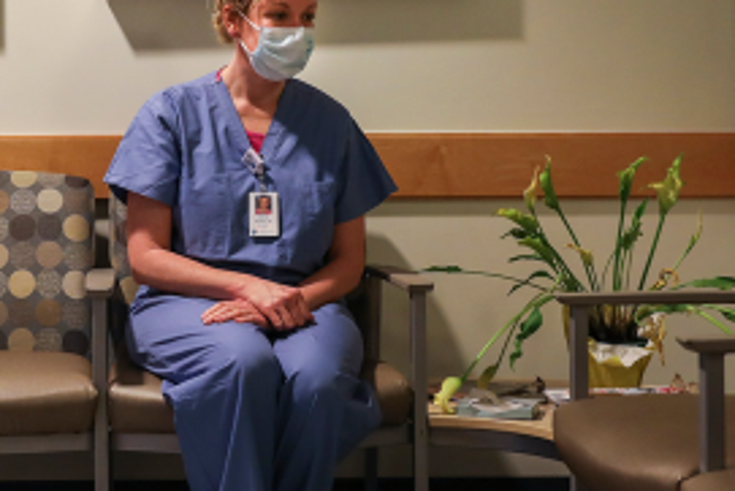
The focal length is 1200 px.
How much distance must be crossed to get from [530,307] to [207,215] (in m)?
0.77

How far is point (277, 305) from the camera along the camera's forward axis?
2.48m

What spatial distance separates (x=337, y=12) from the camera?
3.01 meters

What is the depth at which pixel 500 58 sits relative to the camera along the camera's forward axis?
3.09 m

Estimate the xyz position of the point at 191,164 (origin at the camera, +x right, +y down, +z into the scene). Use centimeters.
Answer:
(-39, -18, 260)

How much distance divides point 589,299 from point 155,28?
50.0 inches

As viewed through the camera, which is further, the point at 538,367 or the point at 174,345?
the point at 538,367

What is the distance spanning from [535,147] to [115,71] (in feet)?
3.51

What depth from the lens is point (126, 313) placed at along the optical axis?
9.22 ft

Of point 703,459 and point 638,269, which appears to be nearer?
point 703,459

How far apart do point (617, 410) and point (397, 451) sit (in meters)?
1.00

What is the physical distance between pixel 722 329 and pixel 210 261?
1.29 metres

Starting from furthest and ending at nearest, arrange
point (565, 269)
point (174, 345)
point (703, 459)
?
point (565, 269)
point (174, 345)
point (703, 459)

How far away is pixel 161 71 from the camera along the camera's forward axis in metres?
2.94

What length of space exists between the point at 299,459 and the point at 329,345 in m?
0.23

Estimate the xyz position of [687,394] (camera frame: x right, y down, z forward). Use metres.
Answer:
(0.58, 0.27, 2.37)

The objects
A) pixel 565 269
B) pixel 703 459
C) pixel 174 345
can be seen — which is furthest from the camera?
pixel 565 269

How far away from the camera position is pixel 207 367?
91.3 inches

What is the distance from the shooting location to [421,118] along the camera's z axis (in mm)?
3062

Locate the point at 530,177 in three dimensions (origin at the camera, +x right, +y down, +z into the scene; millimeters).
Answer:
(400, -174, 3098)

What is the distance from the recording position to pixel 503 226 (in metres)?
3.11

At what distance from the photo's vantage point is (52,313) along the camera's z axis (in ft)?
9.02

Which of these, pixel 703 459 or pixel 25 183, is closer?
pixel 703 459
